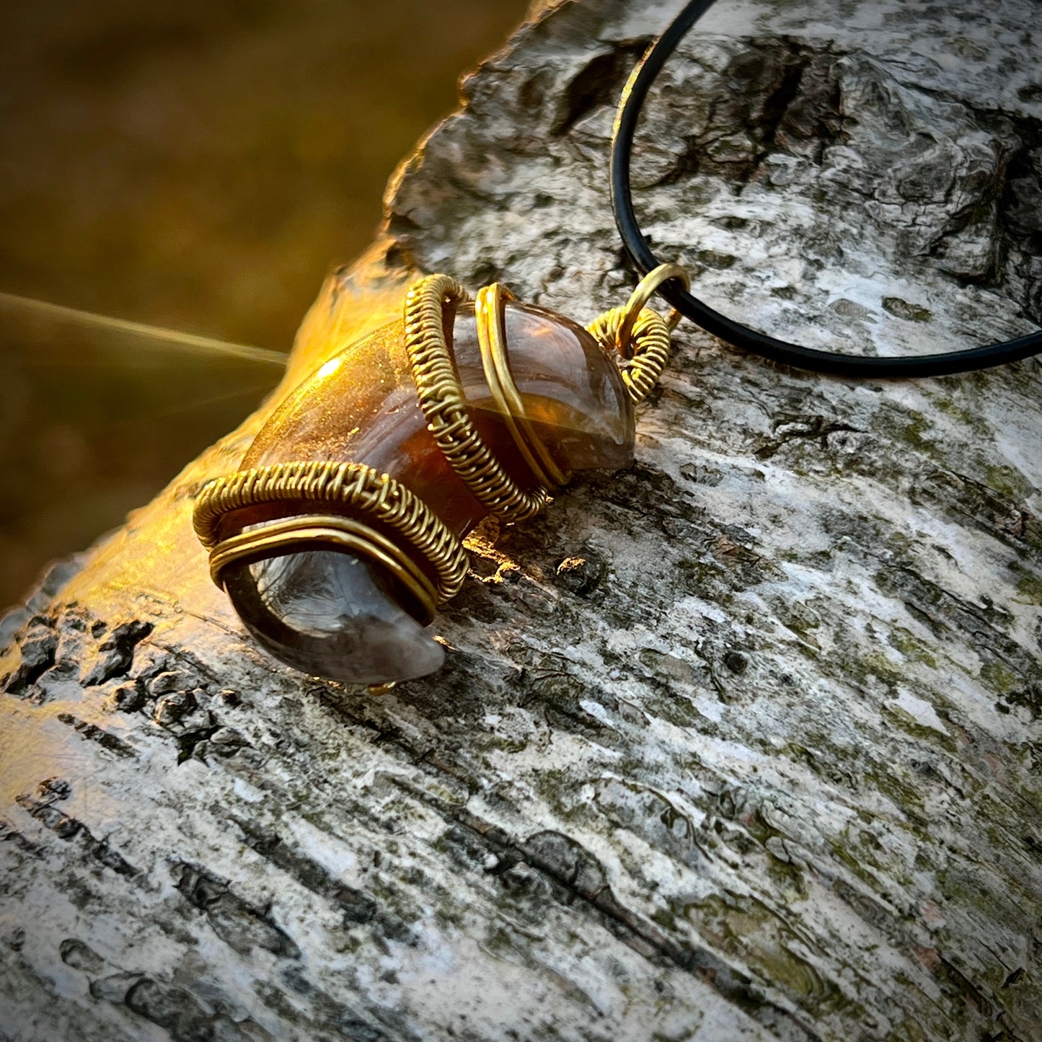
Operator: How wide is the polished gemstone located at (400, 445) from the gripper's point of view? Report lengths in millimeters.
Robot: 16 millimeters
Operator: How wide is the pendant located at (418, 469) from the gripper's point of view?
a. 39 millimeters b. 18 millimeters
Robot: b. 18 millimeters
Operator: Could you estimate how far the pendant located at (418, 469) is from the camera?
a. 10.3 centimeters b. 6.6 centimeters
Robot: a. 10.3 centimeters
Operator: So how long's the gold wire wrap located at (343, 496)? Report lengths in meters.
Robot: 0.018 meters
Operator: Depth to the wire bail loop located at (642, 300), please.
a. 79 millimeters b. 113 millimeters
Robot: b. 113 millimeters
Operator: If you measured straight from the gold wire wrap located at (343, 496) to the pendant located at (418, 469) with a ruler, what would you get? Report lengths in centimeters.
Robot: 0.8 centimeters
